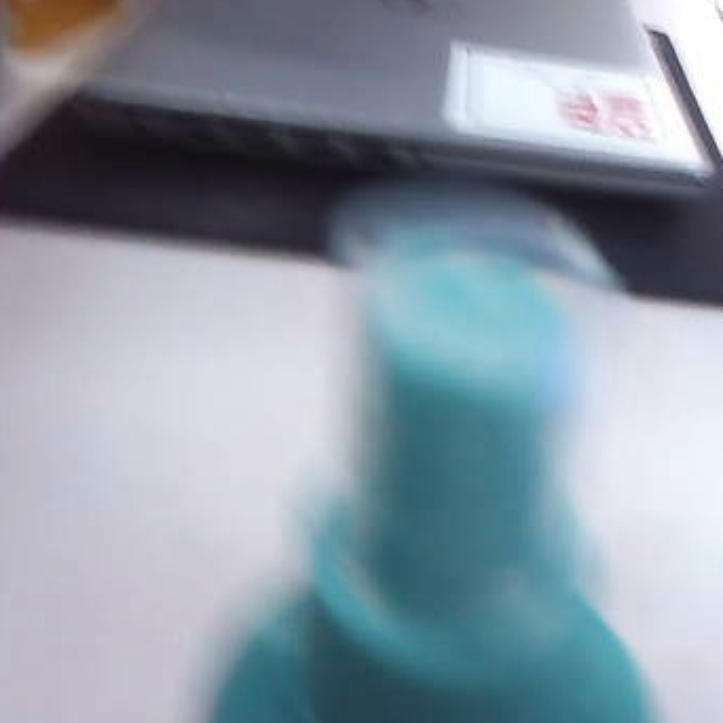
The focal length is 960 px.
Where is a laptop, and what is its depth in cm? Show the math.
Position in the image: (322, 41)
Opposite edges: (149, 19), (669, 83)
Apparent size = √((669 − 149)² + (83 − 19)²) = 524 px
Physical size ≈ 21.5 cm
Distance = focal length × physical size / apparent size = 960 × 21.5 / 524 = 39.4 cm
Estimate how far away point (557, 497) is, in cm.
22.2
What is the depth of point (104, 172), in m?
0.321
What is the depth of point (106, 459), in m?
0.219
